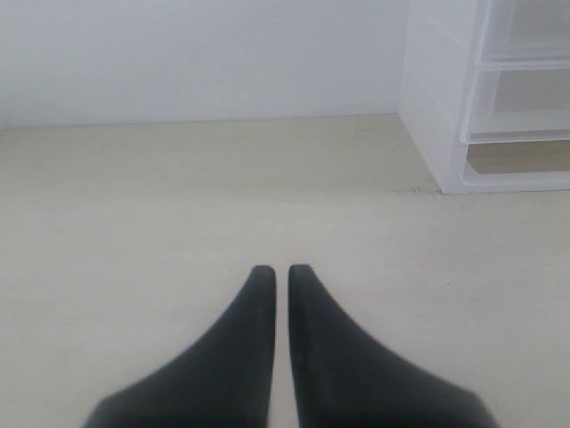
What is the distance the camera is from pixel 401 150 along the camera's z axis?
1.873 ft

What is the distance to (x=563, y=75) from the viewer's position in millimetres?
435

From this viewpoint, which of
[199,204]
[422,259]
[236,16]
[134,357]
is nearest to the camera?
[134,357]

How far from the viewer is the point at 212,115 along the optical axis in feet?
2.21

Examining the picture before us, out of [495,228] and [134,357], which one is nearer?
[134,357]

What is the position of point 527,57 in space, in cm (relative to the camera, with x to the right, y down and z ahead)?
(22.5, -12.6, 40.8)

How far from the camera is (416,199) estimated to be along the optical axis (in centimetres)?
47.7

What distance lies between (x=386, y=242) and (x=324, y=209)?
3.18 inches

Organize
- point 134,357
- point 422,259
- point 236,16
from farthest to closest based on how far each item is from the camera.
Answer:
point 236,16
point 422,259
point 134,357

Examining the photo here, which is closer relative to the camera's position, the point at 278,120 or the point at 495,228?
the point at 495,228

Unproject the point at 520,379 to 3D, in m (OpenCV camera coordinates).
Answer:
(0.156, 0.122, 0.291)

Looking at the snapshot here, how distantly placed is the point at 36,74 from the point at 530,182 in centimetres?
66.8

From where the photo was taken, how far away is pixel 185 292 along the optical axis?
37.6 centimetres

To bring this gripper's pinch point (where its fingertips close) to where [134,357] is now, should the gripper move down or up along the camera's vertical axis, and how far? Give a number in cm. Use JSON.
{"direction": "down", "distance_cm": 8.7}

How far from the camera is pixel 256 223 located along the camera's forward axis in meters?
0.45

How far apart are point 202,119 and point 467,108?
0.39m

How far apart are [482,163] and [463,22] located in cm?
17.0

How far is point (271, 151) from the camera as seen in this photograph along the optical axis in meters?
0.59

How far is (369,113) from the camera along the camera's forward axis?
2.189 feet

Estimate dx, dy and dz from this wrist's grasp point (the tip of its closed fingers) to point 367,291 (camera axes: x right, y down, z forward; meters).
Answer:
(0.069, 0.049, 0.248)

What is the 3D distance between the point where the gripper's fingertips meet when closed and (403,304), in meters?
0.26

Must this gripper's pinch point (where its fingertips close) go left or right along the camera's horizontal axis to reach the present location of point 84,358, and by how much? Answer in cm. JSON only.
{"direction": "left", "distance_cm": 14.8}

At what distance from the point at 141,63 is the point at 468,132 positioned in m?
0.45

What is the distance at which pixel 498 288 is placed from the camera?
362 millimetres

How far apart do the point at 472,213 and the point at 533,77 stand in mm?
143

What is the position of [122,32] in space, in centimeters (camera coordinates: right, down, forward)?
(-22.3, -22.3, 61.2)

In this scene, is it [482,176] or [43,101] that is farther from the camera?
[43,101]
